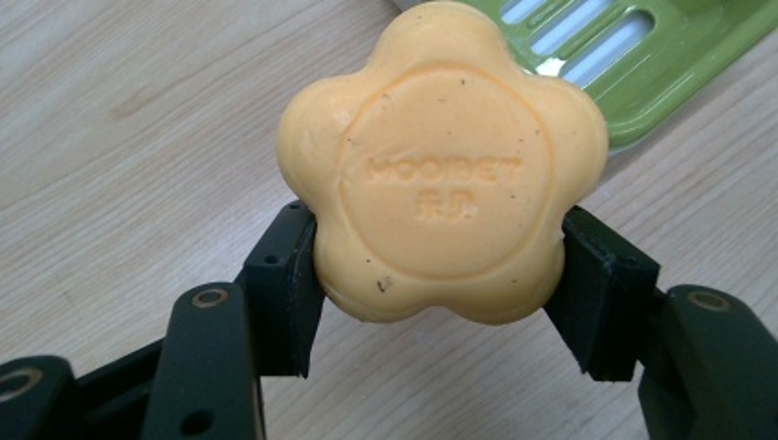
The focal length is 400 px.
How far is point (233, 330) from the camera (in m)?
0.06
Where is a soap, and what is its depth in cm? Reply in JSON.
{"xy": [444, 147], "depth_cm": 6.1}
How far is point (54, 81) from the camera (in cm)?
17.5
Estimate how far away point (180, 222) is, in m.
0.16
